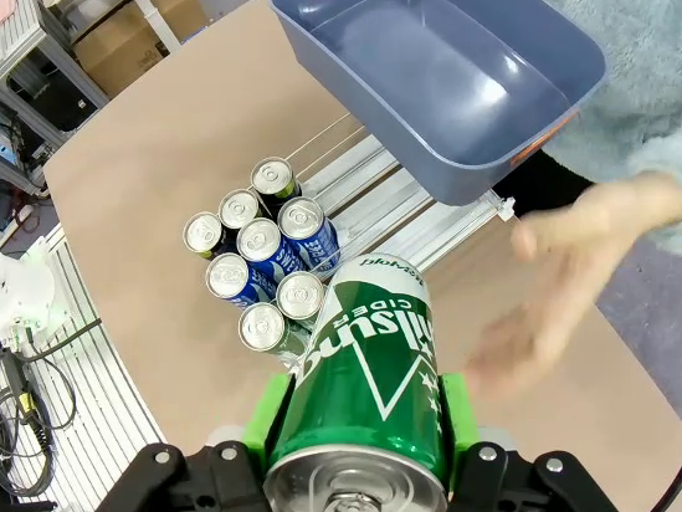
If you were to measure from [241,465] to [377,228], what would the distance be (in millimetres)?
541

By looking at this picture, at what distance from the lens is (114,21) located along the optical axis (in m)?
1.629

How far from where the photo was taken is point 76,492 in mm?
711

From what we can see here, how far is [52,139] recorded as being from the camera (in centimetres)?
162.9

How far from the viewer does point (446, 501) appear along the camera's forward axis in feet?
0.307

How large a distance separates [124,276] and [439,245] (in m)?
0.495

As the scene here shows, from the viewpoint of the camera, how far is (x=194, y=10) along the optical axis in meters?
1.690

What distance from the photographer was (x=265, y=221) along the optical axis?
500 millimetres

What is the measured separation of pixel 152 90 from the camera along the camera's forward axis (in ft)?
2.574

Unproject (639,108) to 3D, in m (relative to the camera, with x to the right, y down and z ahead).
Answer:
(0.345, -0.176, 0.422)

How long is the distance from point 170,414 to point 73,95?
1739mm

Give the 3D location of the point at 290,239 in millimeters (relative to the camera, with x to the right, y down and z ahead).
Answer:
(-57, -19, 501)

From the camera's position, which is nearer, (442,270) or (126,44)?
(442,270)

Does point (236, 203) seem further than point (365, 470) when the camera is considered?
Yes

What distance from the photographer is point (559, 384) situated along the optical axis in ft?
1.715

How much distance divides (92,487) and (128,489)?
2.845 ft

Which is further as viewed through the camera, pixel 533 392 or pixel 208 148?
pixel 208 148
